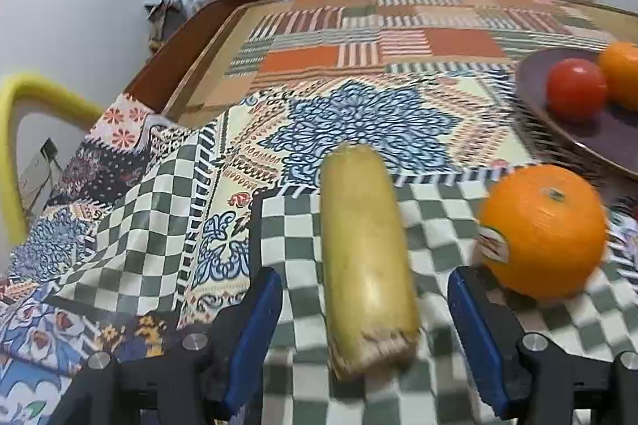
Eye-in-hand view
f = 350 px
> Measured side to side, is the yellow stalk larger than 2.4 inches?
No
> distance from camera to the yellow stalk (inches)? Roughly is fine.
5
